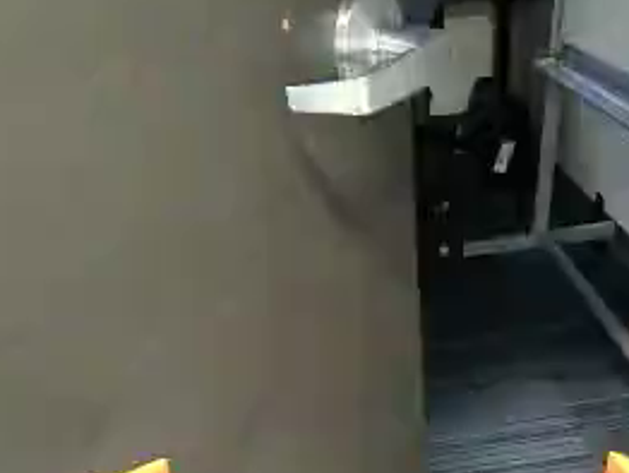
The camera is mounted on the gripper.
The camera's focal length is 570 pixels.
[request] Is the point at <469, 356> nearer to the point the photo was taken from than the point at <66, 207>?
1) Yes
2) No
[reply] 2
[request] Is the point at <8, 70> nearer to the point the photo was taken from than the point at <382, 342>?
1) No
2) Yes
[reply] 2
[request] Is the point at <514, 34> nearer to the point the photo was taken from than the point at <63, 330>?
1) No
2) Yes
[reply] 1
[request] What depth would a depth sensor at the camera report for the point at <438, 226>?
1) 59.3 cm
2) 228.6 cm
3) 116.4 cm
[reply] 2
